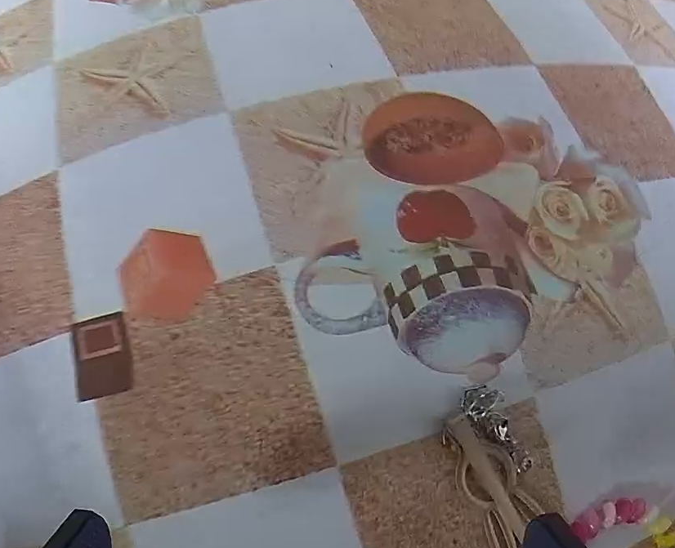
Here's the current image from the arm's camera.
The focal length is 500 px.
From the viewpoint of this photo, the surface at <233, 260> is 0.156 m away.
The distance from the surface at <220, 450> to the surface at <175, 69> is 0.145 m.
In this photo, of the surface at <583, 64> and the surface at <574, 451>, the more distant one is the surface at <583, 64>.
The range from the camera to the surface at <366, 458> is 0.137 m.
The camera is separated from the surface at <175, 69> by 0.183 m.
As the crow flies, the surface at <583, 64> to the surface at <233, 260> is 0.183 m.
Measured from the camera, the surface at <220, 450> is 0.135 m away.
